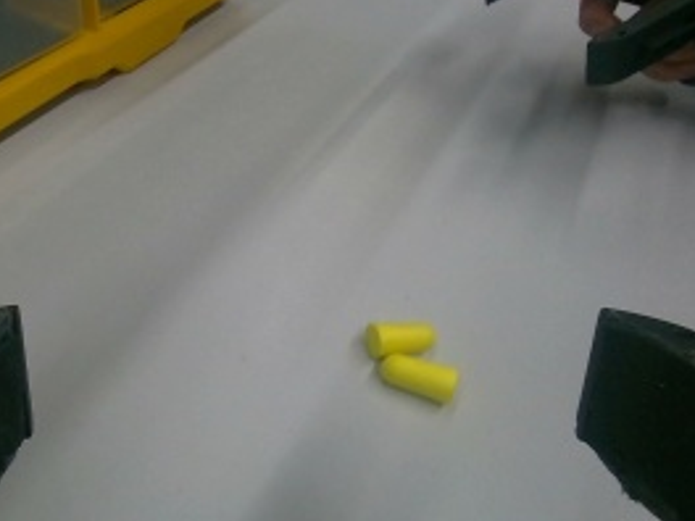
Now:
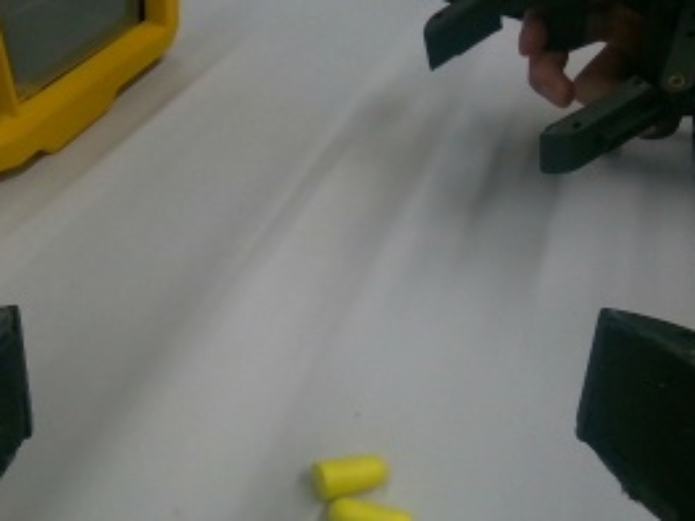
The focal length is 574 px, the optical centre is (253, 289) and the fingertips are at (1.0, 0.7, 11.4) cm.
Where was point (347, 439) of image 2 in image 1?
[397, 313]
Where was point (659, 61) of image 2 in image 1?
out of view
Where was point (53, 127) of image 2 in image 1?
[128, 47]
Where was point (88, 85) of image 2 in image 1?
[160, 13]
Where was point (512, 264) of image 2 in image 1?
[552, 190]
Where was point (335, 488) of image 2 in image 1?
[389, 345]
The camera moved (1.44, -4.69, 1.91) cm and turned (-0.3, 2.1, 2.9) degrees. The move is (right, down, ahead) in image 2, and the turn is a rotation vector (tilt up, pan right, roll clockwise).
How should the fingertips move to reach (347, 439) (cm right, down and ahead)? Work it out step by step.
Match in image 1: (397, 313)
Lens distortion: small
With the camera's turn undone = (397, 313) rotated by (0.3, -2.1, -2.9) degrees = (376, 303)
Disparity in y = 303 - 439 = -136 px
Pixels from centre = 303 - 289 = 14 px
Depth = (focal length × move down - pixels from centre × move ahead) / disparity = (574 × (-4.69) - 14 × 1.91) / (-136) = (-2692.06 - 26.74) / (-136) = -2718.8 / (-136) = 20.0 cm
Right of the camera = (x - centre x) × depth / focal length = (347 - 253) × 20.0 / 574 = 3.3 cm
Down from the camera = (y - centre y) × depth / focal length = (439 - 289) × 20.0 / 574 = 5.2 cm
From the fingertips = (right, down, depth) - fingertips = (3.3, 5.2, 20.0) - (1.0, 0.7, 11.4) = (2.3, 4.5, 8.6) cm
Between the fingers? no
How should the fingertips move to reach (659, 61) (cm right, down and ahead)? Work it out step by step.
Match in image 1: out of view, so can't triangulate
Depth by eye ≈ 21.4 cm
Right of the camera ≈ 15.4 cm
Down from the camera ≈ -8.6 cm
From the fingertips = (right, down, depth) - fingertips = (15.4, -8.6, 21.4) - (1.0, 0.7, 11.4) = (14.4, -9.3, 10.0) cm
Between the fingers? no
